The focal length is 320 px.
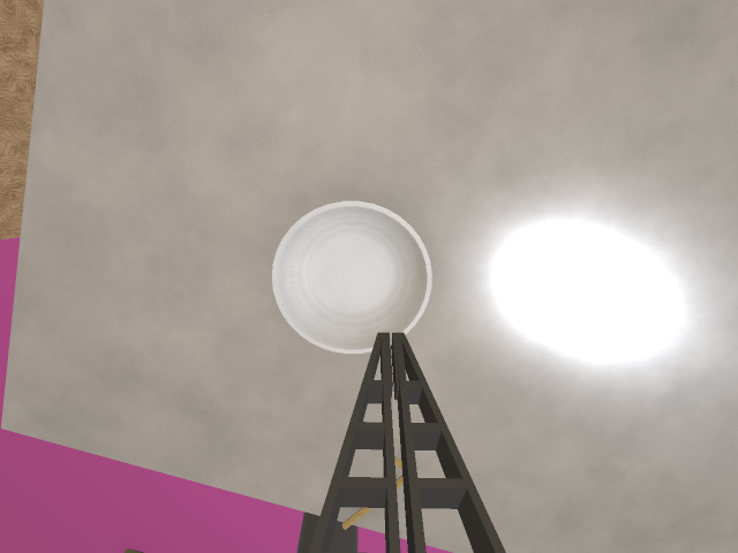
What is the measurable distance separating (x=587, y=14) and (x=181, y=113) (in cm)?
24.1

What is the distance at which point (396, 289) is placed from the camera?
0.221m

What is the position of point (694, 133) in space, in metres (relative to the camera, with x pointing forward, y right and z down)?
(0.202, 0.203, -0.089)

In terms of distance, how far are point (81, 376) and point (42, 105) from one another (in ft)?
0.604

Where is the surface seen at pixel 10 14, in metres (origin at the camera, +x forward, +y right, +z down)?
(0.415, -0.459, -0.336)

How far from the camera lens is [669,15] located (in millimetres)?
184

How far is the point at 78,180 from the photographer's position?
20.3 cm

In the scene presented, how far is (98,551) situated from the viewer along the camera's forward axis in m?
1.184

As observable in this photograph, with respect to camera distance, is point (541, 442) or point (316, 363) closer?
point (316, 363)

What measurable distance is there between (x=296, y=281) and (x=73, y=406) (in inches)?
8.16

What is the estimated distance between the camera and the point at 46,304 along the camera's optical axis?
8.88 inches

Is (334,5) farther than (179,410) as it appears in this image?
No

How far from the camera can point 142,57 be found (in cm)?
18.5

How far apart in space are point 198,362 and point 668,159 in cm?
34.7

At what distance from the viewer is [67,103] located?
191mm

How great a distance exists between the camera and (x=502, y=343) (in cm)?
24.1

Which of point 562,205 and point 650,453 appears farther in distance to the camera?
point 650,453

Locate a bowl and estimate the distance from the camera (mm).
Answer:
(351,275), 220 mm
